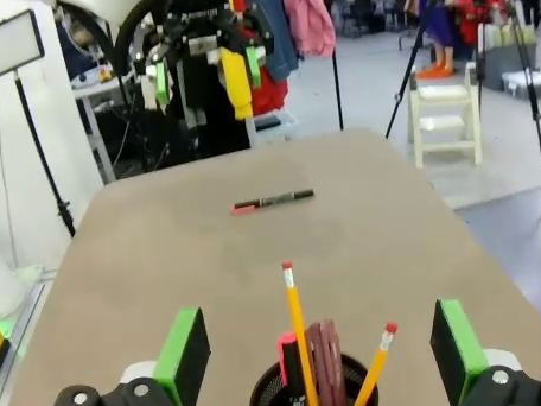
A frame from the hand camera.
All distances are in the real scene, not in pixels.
Report the point-to-point distance between pixel (240, 196) and pixel (296, 39). 136 cm
Report the point-to-point distance between pixel (5, 8) and pixel (363, 61). 411 cm
Report the point-to-point distance between pixel (371, 144) and pixel (63, 101). 162 cm
Please tell me whether pixel (436, 167) or pixel (5, 8) is farther from the camera. pixel (436, 167)
What's nearer the camera in this picture, pixel (240, 196) or pixel (296, 39)? pixel (240, 196)
what is distance of pixel (63, 101) to the camera 185 cm
